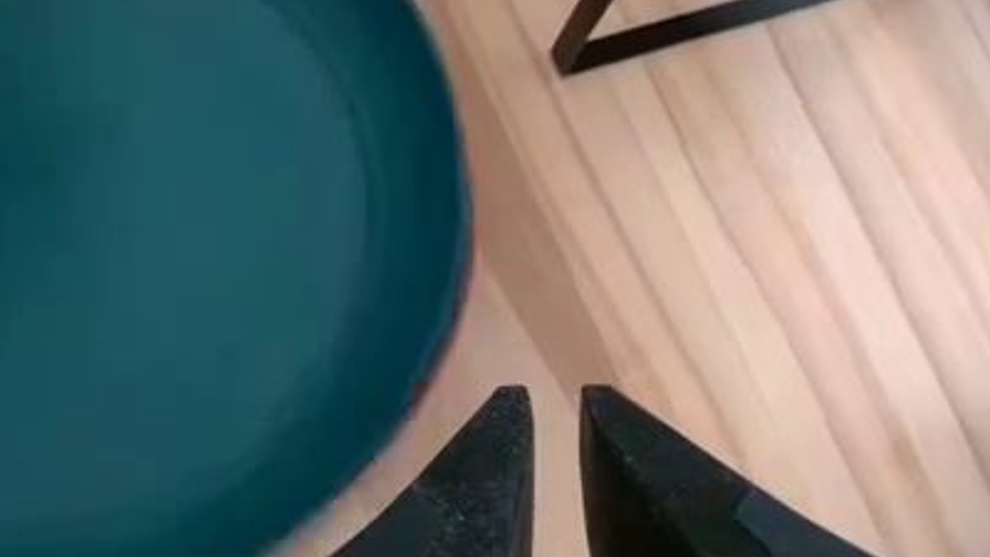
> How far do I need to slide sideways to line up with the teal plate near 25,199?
141 mm left, more or less.
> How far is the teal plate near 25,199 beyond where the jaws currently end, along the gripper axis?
Approx. 123 mm.
